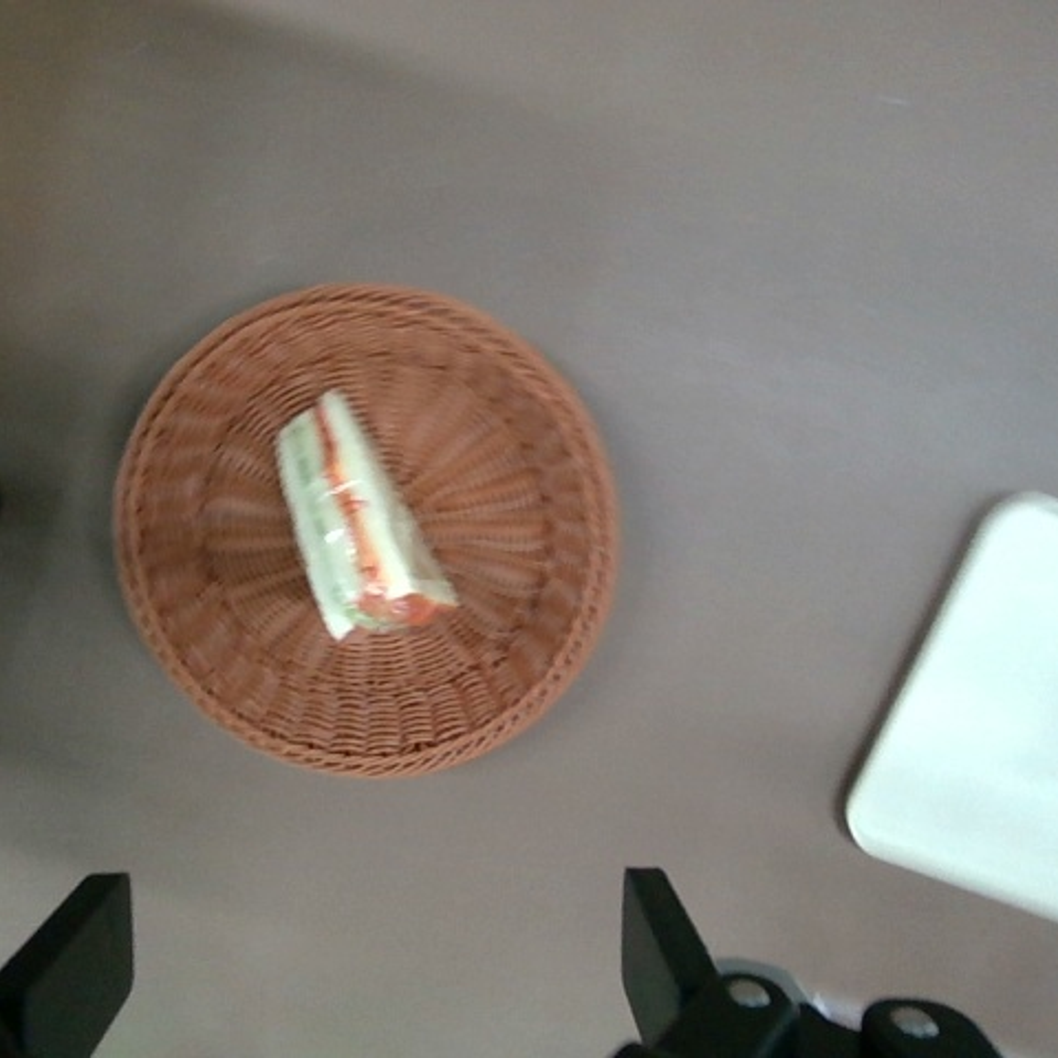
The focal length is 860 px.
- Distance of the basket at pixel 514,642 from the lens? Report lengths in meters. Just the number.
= 0.55
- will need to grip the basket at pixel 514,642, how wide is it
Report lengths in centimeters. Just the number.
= 29
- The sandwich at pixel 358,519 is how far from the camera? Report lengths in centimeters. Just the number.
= 45
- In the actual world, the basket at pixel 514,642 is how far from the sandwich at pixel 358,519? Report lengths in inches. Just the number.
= 6
